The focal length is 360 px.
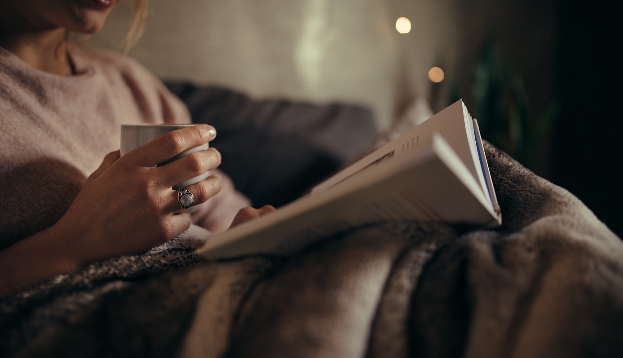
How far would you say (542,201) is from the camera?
1.22ft

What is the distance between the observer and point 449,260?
0.32 metres

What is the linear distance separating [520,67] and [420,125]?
1.88 metres

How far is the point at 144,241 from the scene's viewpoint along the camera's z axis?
1.40 ft

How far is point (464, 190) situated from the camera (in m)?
0.29

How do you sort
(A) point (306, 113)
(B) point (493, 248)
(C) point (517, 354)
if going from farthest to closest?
(A) point (306, 113), (B) point (493, 248), (C) point (517, 354)

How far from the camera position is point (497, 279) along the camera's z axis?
0.94ft

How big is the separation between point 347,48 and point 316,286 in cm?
159

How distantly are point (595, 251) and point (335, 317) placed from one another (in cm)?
20

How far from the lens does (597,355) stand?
24 centimetres

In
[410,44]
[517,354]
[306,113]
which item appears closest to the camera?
[517,354]

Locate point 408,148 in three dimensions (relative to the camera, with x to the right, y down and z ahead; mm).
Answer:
(104, -32, 388)

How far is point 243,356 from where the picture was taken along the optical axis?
0.97ft

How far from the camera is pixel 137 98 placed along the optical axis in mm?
844

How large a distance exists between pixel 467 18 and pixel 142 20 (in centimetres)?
157

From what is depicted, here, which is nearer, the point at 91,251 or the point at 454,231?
the point at 454,231

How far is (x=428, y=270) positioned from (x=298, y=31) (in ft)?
4.83

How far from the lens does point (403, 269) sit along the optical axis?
32 cm

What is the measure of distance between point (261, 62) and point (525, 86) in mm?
1451

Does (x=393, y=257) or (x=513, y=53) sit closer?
(x=393, y=257)

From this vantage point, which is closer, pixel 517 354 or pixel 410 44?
pixel 517 354

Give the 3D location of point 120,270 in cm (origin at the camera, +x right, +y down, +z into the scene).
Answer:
(-20, 9, 37)

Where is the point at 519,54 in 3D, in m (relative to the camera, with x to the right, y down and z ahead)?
(1.12, -0.67, 1.96)
